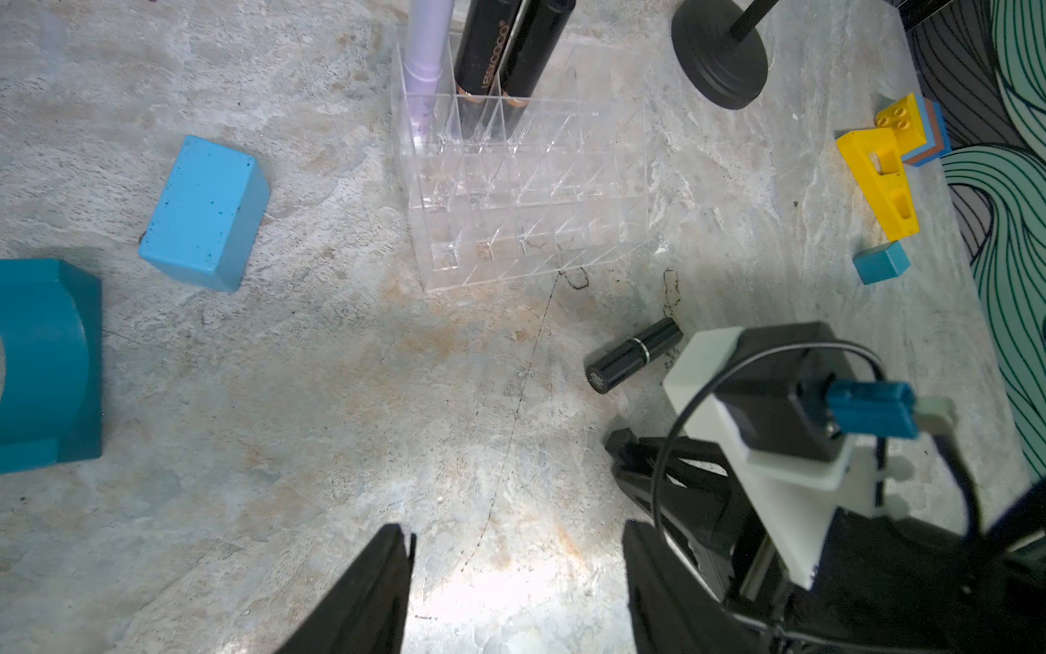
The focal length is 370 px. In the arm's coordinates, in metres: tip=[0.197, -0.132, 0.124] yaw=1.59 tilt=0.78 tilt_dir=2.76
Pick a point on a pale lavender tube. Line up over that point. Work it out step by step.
Pale lavender tube: pixel (426, 60)
Spot straight below the gripper: (439, 482)
Error right in the image ≈ -0.028 m
Error up in the image ≈ 0.174 m
Image right, in the arm's axes = (cos(yaw), sin(yaw)) = (cos(1.59), sin(1.59)) = (-0.019, 1.000)
Image up, in the arm's axes = (-sin(yaw), cos(yaw)) = (-1.000, -0.019)
Move = error right · image right + error up · image up = -0.028 · (-0.019, 1.000) + 0.174 · (-1.000, -0.019) = (-0.173, -0.031) m
Target = tip + move = (0.197, -0.132) + (-0.173, -0.031) = (0.024, -0.163) m
Distance to move = √((-0.173)² + (-0.031)²) = 0.176 m
Lined up before the move (within 0.02 m)? 0.176 ≥ 0.02, so no
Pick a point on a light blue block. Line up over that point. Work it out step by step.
Light blue block: pixel (198, 241)
Spot straight below the gripper: (439, 482)
Error right in the image ≈ -0.113 m
Error up in the image ≈ 0.100 m
Image right, in the arm's axes = (cos(yaw), sin(yaw)) = (cos(1.59), sin(1.59)) = (-0.019, 1.000)
Image up, in the arm's axes = (-sin(yaw), cos(yaw)) = (-1.000, -0.019)
Move = error right · image right + error up · image up = -0.113 · (-0.019, 1.000) + 0.100 · (-1.000, -0.019) = (-0.098, -0.115) m
Target = tip + move = (0.197, -0.132) + (-0.098, -0.115) = (0.099, -0.247) m
Distance to move = √((-0.098)² + (-0.115)²) = 0.151 m
Lined up before the move (within 0.02 m)? 0.151 ≥ 0.02, so no
